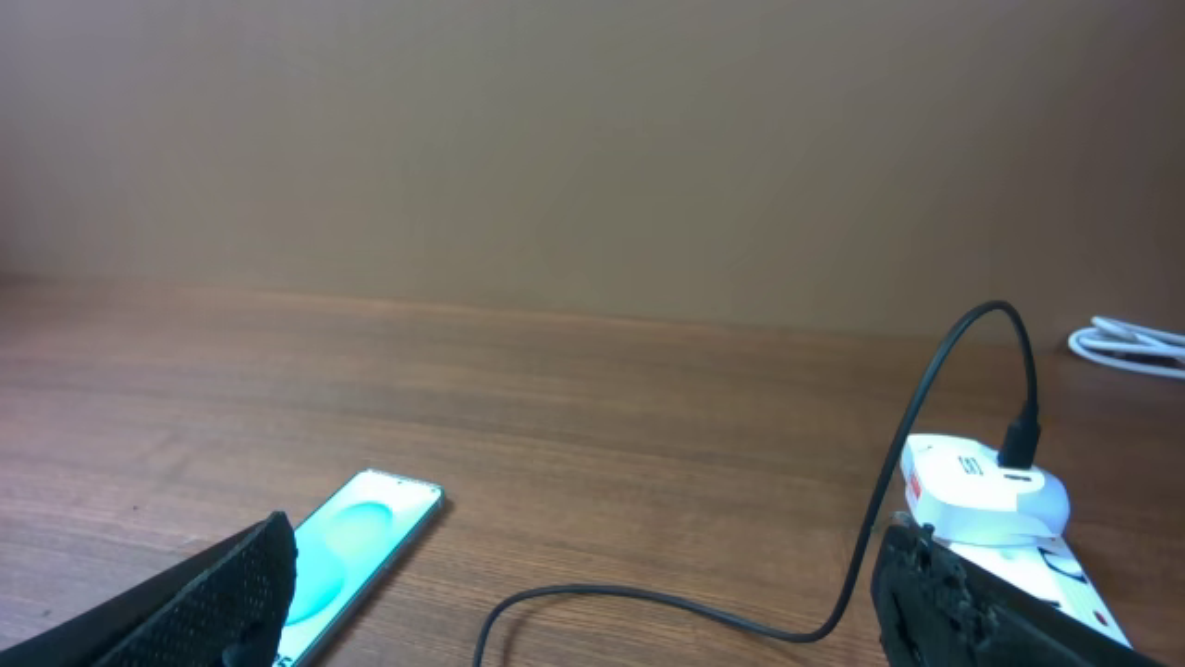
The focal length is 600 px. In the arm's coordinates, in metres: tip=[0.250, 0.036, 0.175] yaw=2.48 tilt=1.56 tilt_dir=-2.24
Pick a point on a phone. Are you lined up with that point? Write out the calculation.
Phone: pixel (360, 528)
Where the gripper would land if lowered straight down: below the picture
Offset right in the picture ≈ -0.136 m
Offset up in the picture ≈ 0.199 m
Picture right, in the arm's axes = (cos(yaw), sin(yaw)) = (cos(2.48), sin(2.48)) = (-0.789, 0.614)
Picture up, in the arm's axes = (-sin(yaw), cos(yaw)) = (-0.614, -0.789)
Move = offset right × picture right + offset up × picture up = -0.136 × (-0.789, 0.614) + 0.199 × (-0.614, -0.789) = (-0.015, -0.241) m
New position = tip + move = (0.250, 0.036) + (-0.015, -0.241) = (0.235, -0.205) m
Distance to move = √((-0.015)² + (-0.241)²) = 0.241 m
Lined up (within 0.02 m)? 0.241 ≥ 0.02, so no
